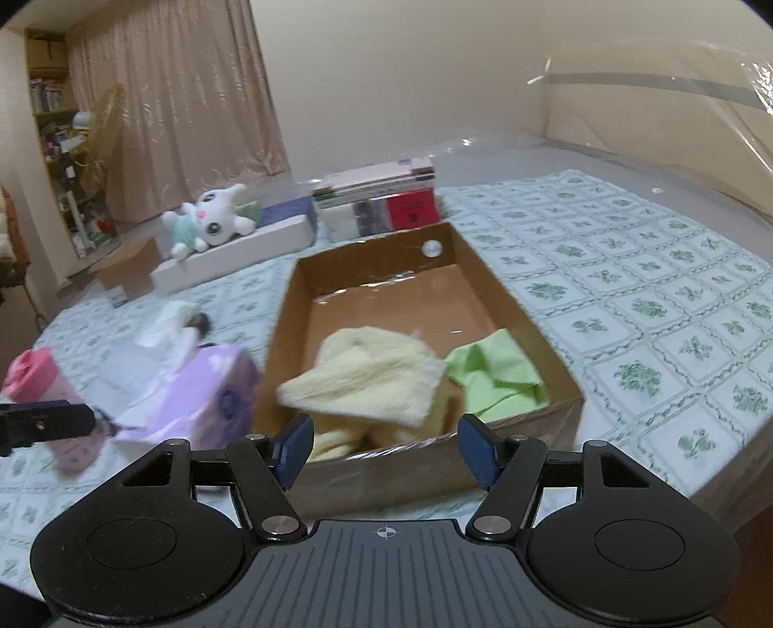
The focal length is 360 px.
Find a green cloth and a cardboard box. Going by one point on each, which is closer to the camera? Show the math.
Green cloth: at (503, 384), depth ~ 27.6 cm
Cardboard box: at (447, 297), depth ~ 43.1 cm
Comparison: 27.6 < 43.1
Closer: green cloth
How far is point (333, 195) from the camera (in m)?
0.648
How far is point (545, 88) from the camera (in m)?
1.311
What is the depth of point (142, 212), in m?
1.947
